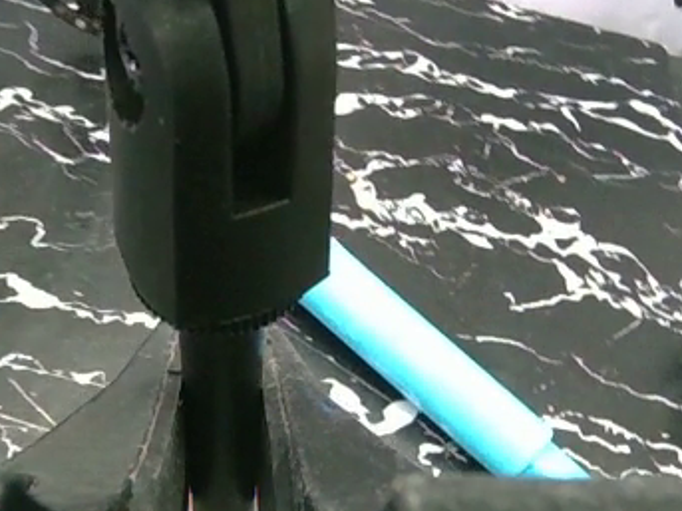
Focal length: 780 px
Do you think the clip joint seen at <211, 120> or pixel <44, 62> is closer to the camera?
clip joint seen at <211, 120>
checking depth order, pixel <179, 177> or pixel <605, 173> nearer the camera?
pixel <179, 177>
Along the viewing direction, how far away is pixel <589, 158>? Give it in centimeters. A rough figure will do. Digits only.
53
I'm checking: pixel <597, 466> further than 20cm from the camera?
yes
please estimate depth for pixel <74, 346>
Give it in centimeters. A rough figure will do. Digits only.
35
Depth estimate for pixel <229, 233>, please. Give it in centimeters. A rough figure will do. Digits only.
8
